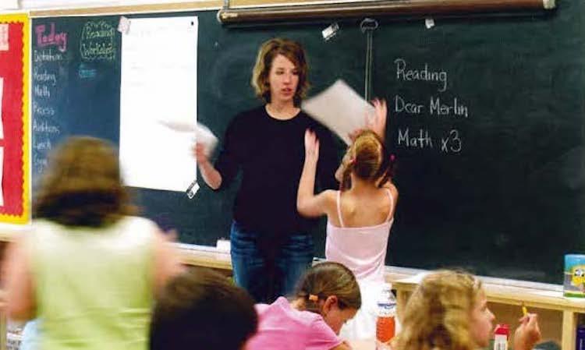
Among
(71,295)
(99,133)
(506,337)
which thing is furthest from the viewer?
(99,133)

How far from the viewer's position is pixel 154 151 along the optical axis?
5.13 metres

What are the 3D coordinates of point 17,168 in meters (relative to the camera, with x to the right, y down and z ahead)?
(-1.66, -0.04, 5.75)

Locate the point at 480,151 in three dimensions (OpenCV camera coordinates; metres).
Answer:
(0.79, -0.10, 4.04)

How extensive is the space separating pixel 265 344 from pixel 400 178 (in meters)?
1.51

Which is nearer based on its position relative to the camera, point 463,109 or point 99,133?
point 463,109

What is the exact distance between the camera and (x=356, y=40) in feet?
14.2

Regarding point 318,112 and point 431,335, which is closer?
point 431,335

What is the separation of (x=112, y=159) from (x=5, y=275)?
0.42m

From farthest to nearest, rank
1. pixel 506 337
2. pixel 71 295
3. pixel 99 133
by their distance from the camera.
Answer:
pixel 99 133, pixel 506 337, pixel 71 295

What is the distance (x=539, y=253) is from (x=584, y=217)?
25cm

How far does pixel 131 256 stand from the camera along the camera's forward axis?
2.46m

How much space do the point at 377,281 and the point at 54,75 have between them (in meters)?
2.43

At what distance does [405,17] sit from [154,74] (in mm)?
1543

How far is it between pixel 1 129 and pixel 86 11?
3.30ft

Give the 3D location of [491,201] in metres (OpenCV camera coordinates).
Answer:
(0.84, 0.11, 4.02)

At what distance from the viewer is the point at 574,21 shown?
148 inches

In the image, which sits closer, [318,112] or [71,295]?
[71,295]

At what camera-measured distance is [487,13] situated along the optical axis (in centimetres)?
396

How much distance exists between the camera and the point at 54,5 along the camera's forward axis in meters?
5.48

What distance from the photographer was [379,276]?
4.19m

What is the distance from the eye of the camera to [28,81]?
5.64m

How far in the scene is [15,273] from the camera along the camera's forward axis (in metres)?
2.44
